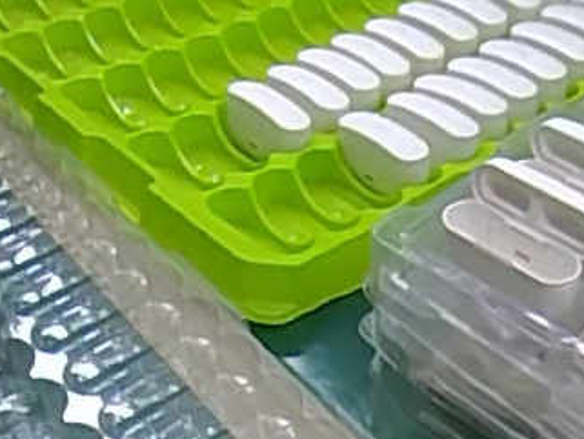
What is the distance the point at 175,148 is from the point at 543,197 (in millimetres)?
244

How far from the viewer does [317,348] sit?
512 millimetres

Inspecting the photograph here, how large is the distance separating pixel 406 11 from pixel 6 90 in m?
0.264

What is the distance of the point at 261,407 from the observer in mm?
441

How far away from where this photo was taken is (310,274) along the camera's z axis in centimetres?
49.7

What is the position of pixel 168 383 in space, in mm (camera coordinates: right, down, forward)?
(-55, 73, 459)

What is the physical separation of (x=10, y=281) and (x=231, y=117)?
159mm

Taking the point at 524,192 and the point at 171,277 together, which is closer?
the point at 524,192

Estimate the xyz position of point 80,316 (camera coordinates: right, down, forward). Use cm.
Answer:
(-10.2, 4.7, 49.8)

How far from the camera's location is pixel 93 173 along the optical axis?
0.554 metres

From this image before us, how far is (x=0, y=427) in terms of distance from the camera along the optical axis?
44.7cm

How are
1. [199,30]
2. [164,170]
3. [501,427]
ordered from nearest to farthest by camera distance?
[501,427]
[164,170]
[199,30]

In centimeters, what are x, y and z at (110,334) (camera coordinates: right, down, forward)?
(-8.6, 5.4, 48.6)

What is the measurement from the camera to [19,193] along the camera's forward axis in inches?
22.66

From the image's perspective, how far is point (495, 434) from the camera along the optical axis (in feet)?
1.354

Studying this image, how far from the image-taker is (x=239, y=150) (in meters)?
0.612

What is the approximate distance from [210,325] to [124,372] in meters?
0.044

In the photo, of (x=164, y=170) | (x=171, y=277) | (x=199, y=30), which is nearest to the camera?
(x=171, y=277)

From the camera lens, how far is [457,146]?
542 mm

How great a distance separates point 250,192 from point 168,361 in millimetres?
118

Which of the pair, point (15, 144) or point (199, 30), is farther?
point (199, 30)

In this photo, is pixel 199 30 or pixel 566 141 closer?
pixel 566 141

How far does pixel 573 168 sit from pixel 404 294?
9.8 cm
